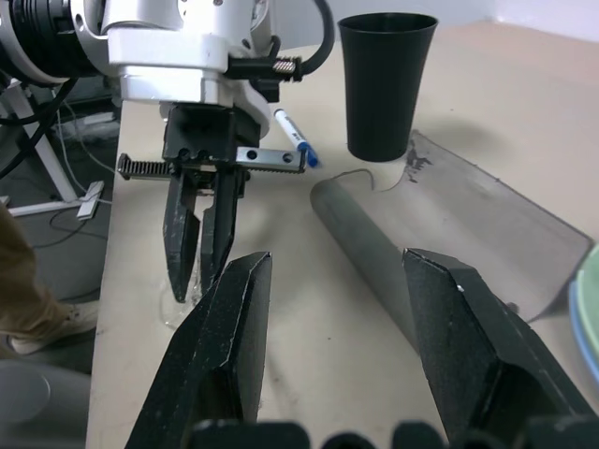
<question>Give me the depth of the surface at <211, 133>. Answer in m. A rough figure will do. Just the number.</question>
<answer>0.19</answer>
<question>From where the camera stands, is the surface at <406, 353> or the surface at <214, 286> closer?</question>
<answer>surface at <214, 286></answer>
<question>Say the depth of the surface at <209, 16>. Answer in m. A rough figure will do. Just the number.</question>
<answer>0.15</answer>
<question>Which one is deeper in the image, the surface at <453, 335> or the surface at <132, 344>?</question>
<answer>surface at <132, 344></answer>
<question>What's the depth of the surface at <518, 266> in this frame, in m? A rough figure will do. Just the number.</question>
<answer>0.22</answer>
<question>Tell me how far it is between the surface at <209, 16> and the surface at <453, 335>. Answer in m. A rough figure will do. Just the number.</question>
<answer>0.15</answer>
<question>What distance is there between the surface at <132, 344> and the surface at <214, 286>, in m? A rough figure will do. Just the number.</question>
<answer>0.16</answer>
